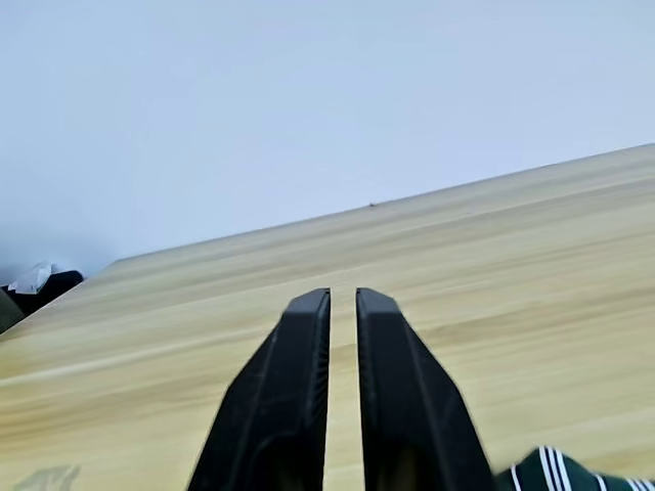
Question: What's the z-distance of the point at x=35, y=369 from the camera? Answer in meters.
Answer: roughly 0.397 m

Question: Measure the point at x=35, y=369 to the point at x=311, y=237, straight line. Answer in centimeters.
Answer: roughly 46.9 cm

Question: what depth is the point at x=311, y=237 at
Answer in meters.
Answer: roughly 0.653 m

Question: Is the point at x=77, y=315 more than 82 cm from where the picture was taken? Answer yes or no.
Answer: no

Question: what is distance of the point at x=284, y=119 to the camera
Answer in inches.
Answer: roughly 25.3 in

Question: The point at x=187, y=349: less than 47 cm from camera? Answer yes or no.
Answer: yes

